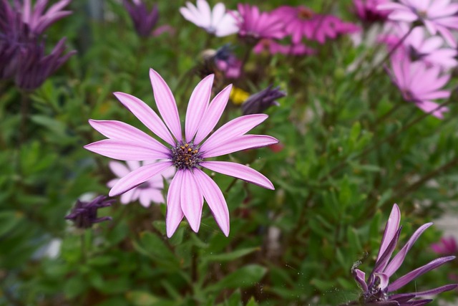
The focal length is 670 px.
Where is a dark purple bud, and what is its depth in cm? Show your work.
Position in the image: (89, 212)
Endpoints: (67, 219), (115, 200)
Apparent span = sqrt((115 - 67)^2 + (219 - 200)^2) = 52 px
True span: about 1.8 cm
Depth = focal length * true span / apparent span = 670 * 1.8 / 52 = 23.2 cm
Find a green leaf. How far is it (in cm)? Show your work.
Position in the image: (240, 278)
Endpoints: (206, 290), (266, 269)
Apparent span = sqrt((266 - 206)^2 + (290 - 269)^2) = 64 px
True span: about 2.6 cm
Depth = focal length * true span / apparent span = 670 * 2.6 / 64 = 27.2 cm
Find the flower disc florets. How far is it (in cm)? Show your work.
Position in the image: (186, 155)
Endpoints: (172, 155), (202, 158)
Apparent span = sqrt((202 - 172)^2 + (158 - 155)^2) = 30 px
True span: about 1.0 cm
Depth = focal length * true span / apparent span = 670 * 1.0 / 30 = 22.3 cm
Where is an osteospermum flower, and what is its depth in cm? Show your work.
Position in the image: (183, 150)
Endpoints: (91, 120), (272, 185)
Apparent span = sqrt((272 - 91)^2 + (185 - 120)^2) = 192 px
True span: about 5.9 cm
Depth = focal length * true span / apparent span = 670 * 5.9 / 192 = 20.6 cm
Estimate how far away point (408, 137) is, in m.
0.335
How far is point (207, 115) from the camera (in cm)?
21.2
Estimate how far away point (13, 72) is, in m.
0.263
